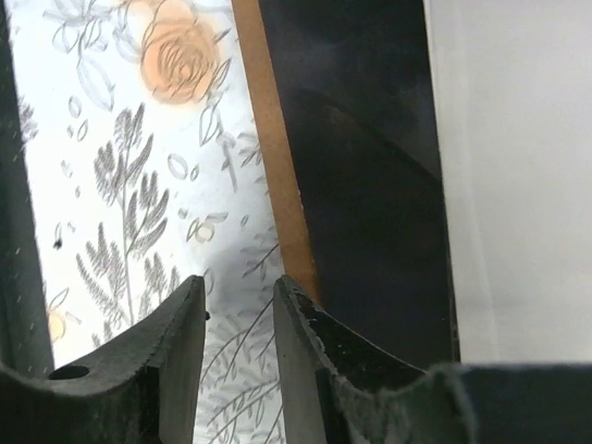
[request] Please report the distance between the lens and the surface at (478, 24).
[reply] 14.1cm
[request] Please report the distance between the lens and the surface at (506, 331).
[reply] 14.8cm
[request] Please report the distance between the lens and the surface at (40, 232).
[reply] 15.8cm
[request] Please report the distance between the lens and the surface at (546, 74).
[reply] 14.1cm
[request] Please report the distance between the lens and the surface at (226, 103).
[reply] 15.1cm
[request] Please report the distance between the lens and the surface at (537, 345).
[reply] 14.8cm
